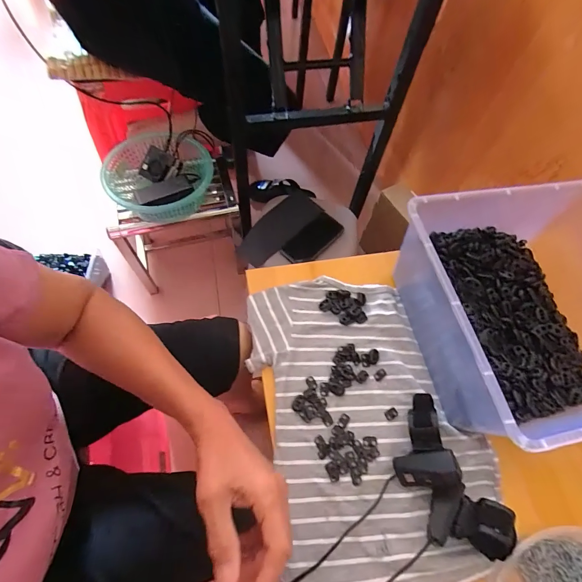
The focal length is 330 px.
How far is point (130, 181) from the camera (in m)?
0.748
